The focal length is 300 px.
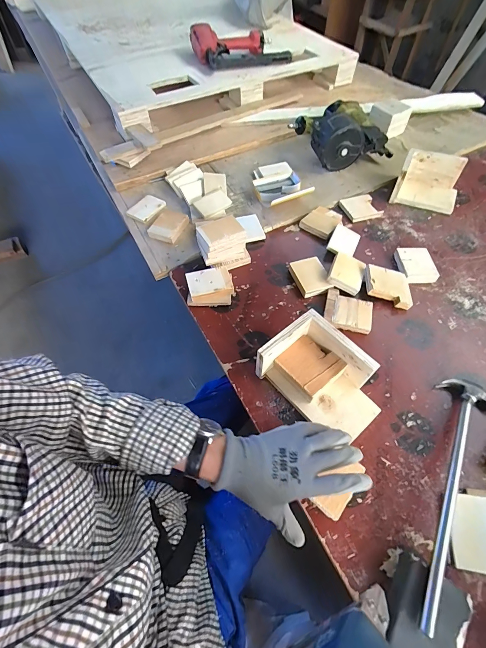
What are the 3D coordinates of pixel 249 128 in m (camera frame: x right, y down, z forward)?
(0.022, -0.634, 0.976)

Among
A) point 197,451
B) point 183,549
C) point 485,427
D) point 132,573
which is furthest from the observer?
point 485,427

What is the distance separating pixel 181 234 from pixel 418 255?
552 millimetres

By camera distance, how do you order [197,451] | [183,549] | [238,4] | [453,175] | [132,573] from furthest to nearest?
[238,4]
[453,175]
[183,549]
[197,451]
[132,573]

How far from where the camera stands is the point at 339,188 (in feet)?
2.75

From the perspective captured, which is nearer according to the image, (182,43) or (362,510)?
(362,510)

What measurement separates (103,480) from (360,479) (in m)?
0.32

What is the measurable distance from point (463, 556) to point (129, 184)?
101.3 cm

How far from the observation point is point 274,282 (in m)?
0.67

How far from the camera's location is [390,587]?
0.39 metres

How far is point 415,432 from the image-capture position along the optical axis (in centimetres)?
49.4

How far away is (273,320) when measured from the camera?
0.62 meters

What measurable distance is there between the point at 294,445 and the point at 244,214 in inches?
23.37

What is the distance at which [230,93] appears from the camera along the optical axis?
3.253ft

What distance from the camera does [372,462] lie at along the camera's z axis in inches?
18.59

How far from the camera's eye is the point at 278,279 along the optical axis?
0.68 meters

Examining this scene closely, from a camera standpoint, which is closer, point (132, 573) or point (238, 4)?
point (132, 573)

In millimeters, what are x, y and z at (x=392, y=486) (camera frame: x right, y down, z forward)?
(225, 244, 455)

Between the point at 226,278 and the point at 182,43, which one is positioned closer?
the point at 226,278

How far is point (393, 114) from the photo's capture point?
91.1 cm

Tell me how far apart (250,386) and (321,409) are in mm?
128

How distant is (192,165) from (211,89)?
0.29 meters

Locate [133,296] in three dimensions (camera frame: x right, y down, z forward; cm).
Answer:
(-49.1, -12.5, 135.3)
